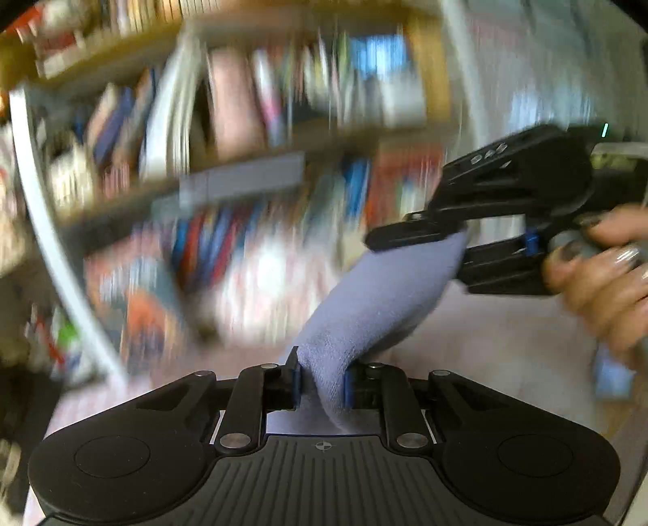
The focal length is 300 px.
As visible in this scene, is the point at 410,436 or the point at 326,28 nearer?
the point at 410,436

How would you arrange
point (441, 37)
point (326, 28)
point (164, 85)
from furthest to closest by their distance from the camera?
point (441, 37), point (326, 28), point (164, 85)

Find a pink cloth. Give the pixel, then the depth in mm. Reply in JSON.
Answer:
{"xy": [486, 344], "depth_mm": 374}

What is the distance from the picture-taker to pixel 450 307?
47.8 centimetres

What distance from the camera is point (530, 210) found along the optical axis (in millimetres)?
126

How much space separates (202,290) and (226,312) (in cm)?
10.3

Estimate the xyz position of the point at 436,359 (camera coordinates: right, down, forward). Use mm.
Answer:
(150, 108, 379)

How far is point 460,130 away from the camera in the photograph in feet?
2.090

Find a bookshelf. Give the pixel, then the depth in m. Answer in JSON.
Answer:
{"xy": [243, 121], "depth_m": 0.433}

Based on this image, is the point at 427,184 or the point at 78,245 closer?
the point at 78,245

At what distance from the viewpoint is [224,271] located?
22.78 inches

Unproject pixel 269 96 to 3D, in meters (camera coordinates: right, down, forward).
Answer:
(-0.098, -0.326, 0.461)

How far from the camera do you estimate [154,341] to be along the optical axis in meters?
0.447

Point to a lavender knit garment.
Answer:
(384,292)

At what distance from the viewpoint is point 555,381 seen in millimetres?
274

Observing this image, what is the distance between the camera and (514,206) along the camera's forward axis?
5.00 inches

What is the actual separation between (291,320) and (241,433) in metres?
0.415

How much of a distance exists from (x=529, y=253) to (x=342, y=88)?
466mm

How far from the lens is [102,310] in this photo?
42.2 centimetres

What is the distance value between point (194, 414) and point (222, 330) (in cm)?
48.3
